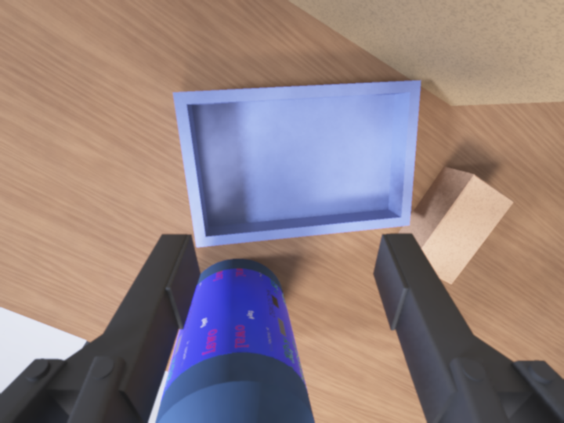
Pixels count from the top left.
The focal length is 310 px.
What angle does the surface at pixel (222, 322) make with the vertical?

approximately 0°

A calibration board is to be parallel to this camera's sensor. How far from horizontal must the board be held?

approximately 19°

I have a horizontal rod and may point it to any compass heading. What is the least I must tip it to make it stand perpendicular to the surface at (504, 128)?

approximately 90°

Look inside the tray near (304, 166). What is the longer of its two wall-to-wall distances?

approximately 121 mm

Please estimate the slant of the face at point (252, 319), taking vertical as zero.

approximately 0°

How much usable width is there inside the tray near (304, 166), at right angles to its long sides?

approximately 73 mm

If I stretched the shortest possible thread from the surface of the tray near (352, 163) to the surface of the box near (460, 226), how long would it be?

approximately 12 mm

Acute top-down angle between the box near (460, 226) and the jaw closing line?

approximately 60°

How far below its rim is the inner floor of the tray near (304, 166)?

approximately 18 mm

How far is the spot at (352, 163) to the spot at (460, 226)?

approximately 78 mm

